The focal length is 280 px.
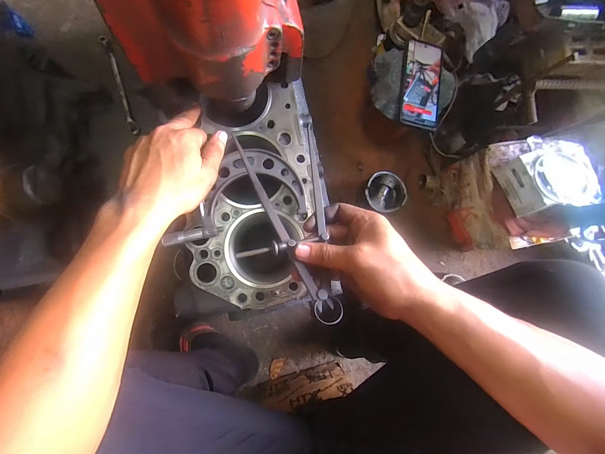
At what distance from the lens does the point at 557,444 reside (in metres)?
0.251

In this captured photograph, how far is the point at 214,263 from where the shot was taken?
0.354 meters

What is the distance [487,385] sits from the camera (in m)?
0.259

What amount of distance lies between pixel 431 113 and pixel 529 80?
0.143 m

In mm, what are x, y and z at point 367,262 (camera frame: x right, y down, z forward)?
(56, 30, 238)

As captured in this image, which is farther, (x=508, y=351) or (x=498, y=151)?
(x=498, y=151)

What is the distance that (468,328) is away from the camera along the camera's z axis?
0.782 ft

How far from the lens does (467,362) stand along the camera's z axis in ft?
0.834

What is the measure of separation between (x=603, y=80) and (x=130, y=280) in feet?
2.520

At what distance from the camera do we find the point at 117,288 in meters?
0.235

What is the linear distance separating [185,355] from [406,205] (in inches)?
23.94

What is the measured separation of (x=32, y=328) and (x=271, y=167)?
274mm

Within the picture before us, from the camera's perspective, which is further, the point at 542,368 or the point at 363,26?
the point at 363,26

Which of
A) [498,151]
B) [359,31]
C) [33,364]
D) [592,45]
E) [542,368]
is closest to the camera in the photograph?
[33,364]

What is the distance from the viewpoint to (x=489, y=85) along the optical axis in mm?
498

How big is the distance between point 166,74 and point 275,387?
607mm

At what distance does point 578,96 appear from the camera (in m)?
0.766

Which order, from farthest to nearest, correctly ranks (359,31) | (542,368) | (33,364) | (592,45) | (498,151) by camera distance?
(359,31) > (498,151) > (592,45) > (542,368) > (33,364)

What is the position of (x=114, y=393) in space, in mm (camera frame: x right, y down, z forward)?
(-160, 142, 237)

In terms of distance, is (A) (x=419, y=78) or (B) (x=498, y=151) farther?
(B) (x=498, y=151)

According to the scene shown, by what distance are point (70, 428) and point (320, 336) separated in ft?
1.760

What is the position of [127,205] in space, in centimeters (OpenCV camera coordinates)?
(-15.7, -1.9, 24.9)

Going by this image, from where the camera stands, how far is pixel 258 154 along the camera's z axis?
0.364m
